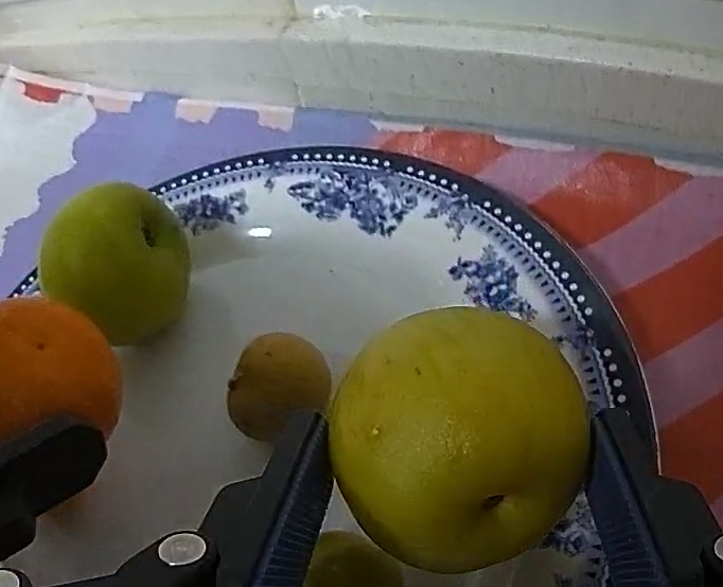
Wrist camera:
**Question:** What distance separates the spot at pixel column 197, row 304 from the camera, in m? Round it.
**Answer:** 0.20 m

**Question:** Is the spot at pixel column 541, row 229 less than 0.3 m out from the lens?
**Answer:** yes

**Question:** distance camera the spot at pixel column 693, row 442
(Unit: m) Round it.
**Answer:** 0.14 m

